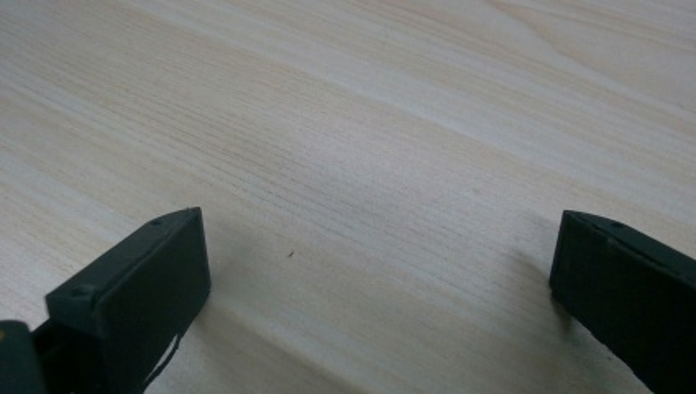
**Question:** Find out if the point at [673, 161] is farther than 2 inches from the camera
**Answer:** Yes.

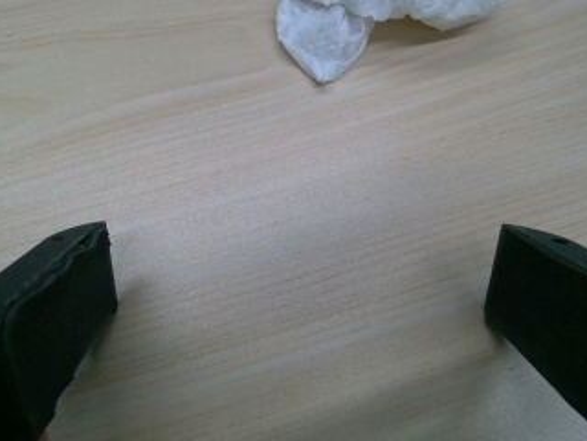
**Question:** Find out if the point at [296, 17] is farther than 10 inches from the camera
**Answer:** No.

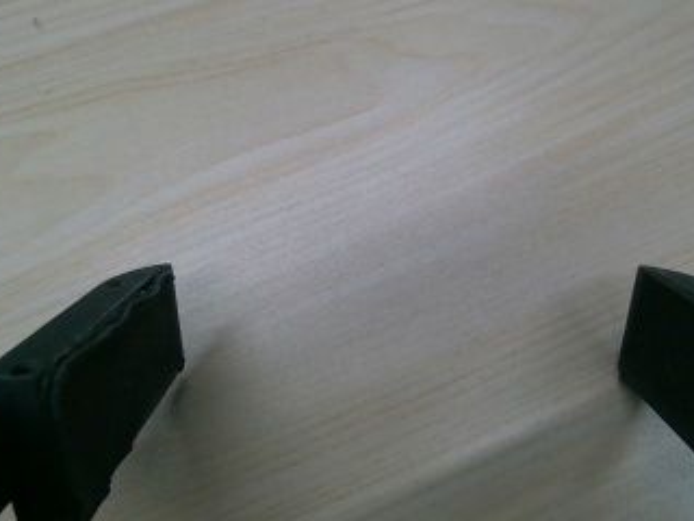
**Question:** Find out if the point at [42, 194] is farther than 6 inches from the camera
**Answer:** No.

